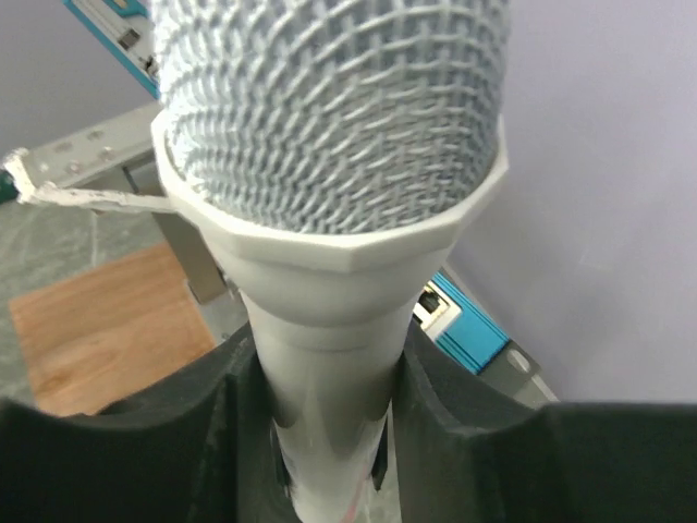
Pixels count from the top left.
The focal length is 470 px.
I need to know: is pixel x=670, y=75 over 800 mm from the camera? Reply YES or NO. NO
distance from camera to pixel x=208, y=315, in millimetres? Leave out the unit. 512
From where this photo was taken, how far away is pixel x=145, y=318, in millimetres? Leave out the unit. 505
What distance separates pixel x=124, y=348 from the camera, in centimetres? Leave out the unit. 48.6
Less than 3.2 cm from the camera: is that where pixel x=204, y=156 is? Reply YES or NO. NO
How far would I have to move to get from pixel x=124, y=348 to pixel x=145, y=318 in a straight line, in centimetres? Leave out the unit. 3.6
